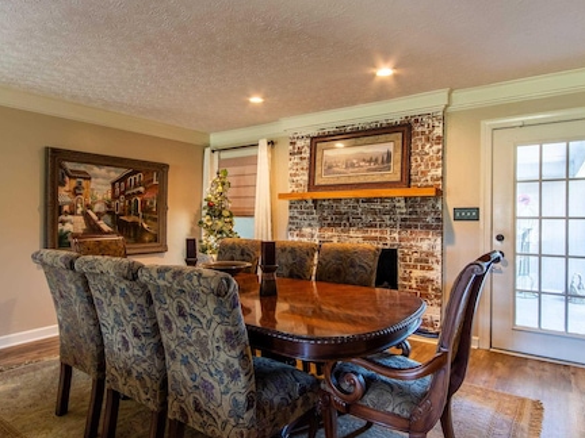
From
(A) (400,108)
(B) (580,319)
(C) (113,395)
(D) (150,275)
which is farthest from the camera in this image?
(A) (400,108)

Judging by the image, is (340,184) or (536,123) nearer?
(536,123)

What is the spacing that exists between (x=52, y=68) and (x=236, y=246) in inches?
82.0

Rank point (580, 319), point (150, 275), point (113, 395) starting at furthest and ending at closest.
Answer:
point (580, 319), point (113, 395), point (150, 275)

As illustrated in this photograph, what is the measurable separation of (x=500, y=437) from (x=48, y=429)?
2532 mm

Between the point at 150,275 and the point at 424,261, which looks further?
the point at 424,261

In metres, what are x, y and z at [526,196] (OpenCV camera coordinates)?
(2.01, -0.19, 3.50)

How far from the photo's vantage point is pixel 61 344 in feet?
7.71

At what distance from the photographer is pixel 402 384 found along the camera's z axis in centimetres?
180

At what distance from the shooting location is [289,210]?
479 centimetres

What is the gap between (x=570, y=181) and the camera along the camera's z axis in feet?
10.9

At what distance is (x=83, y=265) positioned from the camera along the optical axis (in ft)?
6.10

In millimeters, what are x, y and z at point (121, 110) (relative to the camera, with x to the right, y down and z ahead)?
(-1922, -1221, 4353)

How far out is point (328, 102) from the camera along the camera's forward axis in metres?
4.06

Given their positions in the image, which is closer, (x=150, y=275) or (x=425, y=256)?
(x=150, y=275)

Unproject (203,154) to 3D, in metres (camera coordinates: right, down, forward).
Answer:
(-1.26, -0.91, 5.54)

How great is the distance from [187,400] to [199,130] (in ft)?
14.1

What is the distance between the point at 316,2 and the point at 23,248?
351 cm

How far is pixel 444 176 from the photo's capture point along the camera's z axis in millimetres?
3835

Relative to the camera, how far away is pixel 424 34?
2.54 meters

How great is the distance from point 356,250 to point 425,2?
168 centimetres

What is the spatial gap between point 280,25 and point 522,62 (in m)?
1.90

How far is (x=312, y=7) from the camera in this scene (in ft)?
7.25
